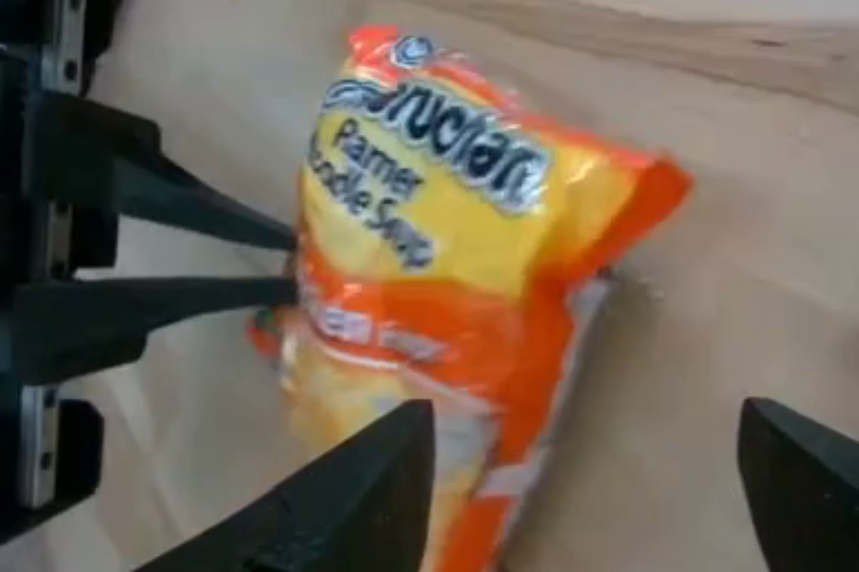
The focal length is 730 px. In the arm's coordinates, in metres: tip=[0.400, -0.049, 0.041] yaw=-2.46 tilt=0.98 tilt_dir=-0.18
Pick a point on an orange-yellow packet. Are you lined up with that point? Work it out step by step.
Orange-yellow packet: pixel (473, 205)
Where the gripper would land, going straight down: (742, 462)
Offset right in the picture ≈ -0.032 m
Offset up in the picture ≈ 0.050 m
Picture right, in the arm's axes = (cos(yaw), sin(yaw)) = (cos(-2.46), sin(-2.46)) = (-0.777, -0.630)
Picture up, in the arm's axes = (-sin(yaw), cos(yaw)) = (0.630, -0.777)
Move = offset right × picture right + offset up × picture up = -0.032 × (-0.777, -0.630) + 0.050 × (0.630, -0.777) = (0.056, -0.019) m
New position = tip + move = (0.400, -0.049) + (0.056, -0.019) = (0.456, -0.068) m
Length of the move = √(0.056² + (-0.019)²) = 0.059 m
Lined up (within 0.02 m)? 0.059 ≥ 0.02, so no
